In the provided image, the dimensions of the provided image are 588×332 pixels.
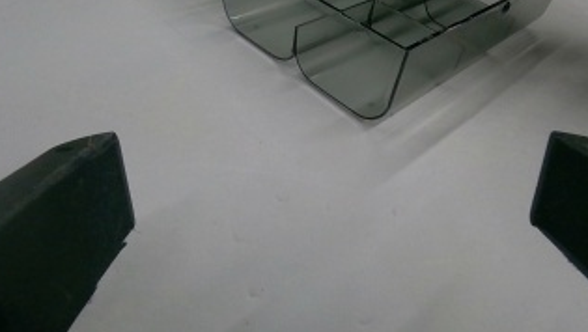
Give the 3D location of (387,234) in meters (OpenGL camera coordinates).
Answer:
(0.036, -0.026, -0.154)

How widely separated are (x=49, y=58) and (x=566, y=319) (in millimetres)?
252

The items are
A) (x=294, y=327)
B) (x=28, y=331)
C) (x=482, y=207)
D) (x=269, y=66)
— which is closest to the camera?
(x=28, y=331)

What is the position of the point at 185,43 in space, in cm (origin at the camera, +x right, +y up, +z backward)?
(-5.9, 6.7, -22.7)

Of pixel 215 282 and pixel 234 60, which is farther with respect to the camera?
pixel 234 60

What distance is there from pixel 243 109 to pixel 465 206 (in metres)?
0.110

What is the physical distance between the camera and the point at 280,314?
0.129 meters

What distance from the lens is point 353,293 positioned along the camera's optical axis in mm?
136

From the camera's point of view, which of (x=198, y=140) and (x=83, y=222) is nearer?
(x=83, y=222)

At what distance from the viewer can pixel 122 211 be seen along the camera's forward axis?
0.260 feet

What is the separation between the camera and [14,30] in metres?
0.219

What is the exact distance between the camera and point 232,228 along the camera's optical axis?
150 mm

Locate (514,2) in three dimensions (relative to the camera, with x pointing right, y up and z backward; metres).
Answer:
(0.120, 0.089, -0.216)

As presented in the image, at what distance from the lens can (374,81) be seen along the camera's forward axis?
0.592ft

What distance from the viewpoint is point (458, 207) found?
0.547ft

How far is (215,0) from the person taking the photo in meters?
0.264

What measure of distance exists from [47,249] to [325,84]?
163mm

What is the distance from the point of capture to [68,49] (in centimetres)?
21.3

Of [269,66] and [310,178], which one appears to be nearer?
[310,178]

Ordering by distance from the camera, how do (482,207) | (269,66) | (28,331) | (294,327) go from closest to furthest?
(28,331) < (294,327) < (482,207) < (269,66)

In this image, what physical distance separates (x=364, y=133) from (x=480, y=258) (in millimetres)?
76

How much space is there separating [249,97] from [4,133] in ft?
0.338
